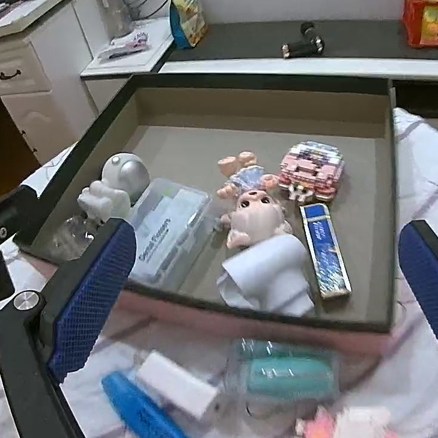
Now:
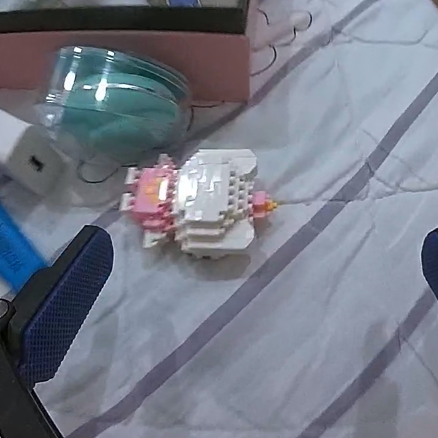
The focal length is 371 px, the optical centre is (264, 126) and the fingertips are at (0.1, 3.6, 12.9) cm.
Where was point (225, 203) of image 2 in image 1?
out of view
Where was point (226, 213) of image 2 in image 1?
out of view
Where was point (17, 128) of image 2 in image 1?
[205, 392]
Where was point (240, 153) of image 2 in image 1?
[379, 411]
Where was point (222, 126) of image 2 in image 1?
[363, 379]
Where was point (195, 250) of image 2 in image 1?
out of view
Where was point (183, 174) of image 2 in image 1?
[339, 427]
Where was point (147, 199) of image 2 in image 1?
out of view
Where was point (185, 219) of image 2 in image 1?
out of view
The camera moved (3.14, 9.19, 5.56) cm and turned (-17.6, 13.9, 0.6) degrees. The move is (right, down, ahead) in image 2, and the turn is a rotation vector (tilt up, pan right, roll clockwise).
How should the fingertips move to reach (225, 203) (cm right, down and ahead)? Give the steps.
In image 1: out of view, so can't triangulate
Depth by eye ≈ 13.0 cm
Right of the camera = (x − centre x) × depth ÷ focal length = (225 − 264) × 13.0 ÷ 371 = -1.4 cm
Down from the camera = (y − centre y) × depth ÷ focal length = (203 − 126) × 13.0 ÷ 371 = 2.7 cm
Offset = (right, down, depth) − fingertips = (-1.4, 2.7, 13.0) − (0.1, 3.6, 12.9) = (-1.5, -0.9, 0.1) cm
Between the fingers? yes
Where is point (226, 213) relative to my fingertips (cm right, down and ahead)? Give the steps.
In image 1: out of view, so can't triangulate
Depth by eye ≈ 13.0 cm
Right of the camera = (x − centre x) × depth ÷ focal length = (226 − 264) × 13.0 ÷ 371 = -1.3 cm
Down from the camera = (y − centre y) × depth ÷ focal length = (213 − 126) × 13.0 ÷ 371 = 3.0 cm
Offset = (right, down, depth) − fingertips = (-1.3, 3.0, 13.0) − (0.1, 3.6, 12.9) = (-1.4, -0.6, 0.1) cm
Between the fingers? yes
